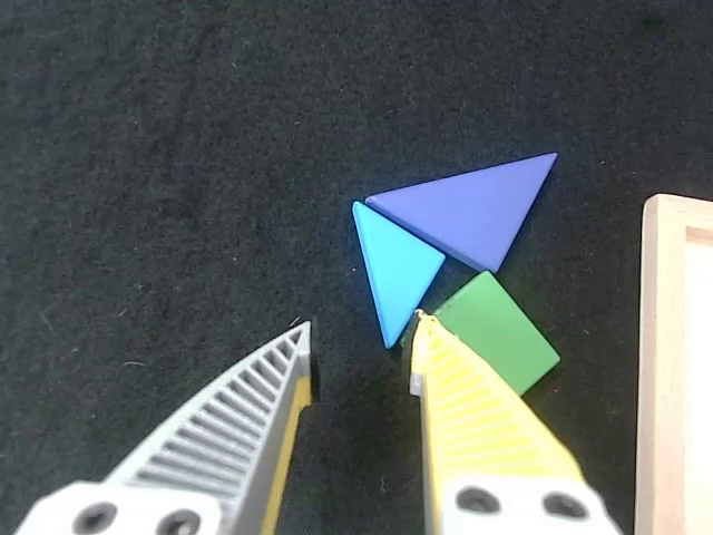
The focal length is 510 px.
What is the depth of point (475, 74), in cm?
18.2
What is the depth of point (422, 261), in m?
0.159
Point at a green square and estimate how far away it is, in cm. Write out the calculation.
Position in the image: (498, 330)
Opposite edges: (458, 291), (537, 380)
Size in the image = sqrt((537 - 458)^2 + (380 - 291)^2) = 119 px
Physical size ≈ 3.5 cm
Depth = focal length * physical size / size in the image = 510 * 3.5 / 119 = 15.0 cm
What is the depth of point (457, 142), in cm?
17.6
